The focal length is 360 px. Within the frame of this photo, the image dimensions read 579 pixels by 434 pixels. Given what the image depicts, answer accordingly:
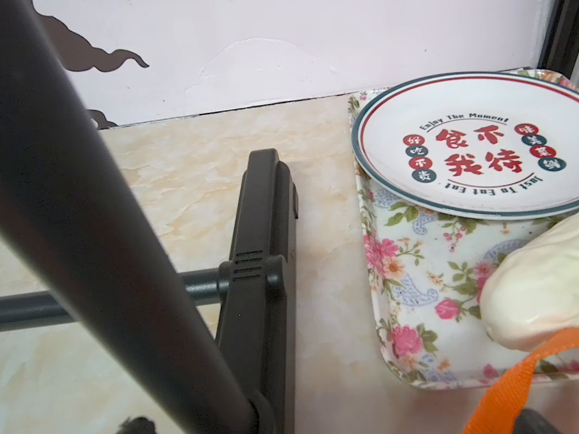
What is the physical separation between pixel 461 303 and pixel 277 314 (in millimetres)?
109

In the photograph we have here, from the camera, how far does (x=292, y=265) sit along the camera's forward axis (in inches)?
9.15

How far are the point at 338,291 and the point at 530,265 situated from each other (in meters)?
0.111

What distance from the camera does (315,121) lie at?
0.403 m

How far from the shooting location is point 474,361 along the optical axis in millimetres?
178

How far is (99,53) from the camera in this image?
46.4cm

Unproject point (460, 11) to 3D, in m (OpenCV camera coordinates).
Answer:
(0.209, -0.233, 0.425)

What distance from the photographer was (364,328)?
207mm

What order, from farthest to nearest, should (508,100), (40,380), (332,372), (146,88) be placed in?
(146,88) → (508,100) → (40,380) → (332,372)

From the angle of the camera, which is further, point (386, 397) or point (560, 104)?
point (560, 104)

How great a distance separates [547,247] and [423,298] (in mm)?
73

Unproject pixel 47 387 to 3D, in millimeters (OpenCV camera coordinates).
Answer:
(-138, 93, 228)

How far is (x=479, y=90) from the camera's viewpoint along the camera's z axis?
35.2cm

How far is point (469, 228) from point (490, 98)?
17.3 centimetres

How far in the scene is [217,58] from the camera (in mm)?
463

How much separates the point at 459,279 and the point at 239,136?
27.5cm

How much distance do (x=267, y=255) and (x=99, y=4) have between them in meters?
0.376

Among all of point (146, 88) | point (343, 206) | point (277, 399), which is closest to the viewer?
point (277, 399)

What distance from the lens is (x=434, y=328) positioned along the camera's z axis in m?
0.195

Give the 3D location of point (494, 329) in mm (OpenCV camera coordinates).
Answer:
(104, 53, 171)

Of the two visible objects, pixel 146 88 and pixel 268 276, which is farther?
pixel 146 88

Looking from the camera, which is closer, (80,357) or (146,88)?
(80,357)

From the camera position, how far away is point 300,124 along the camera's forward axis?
40.5cm
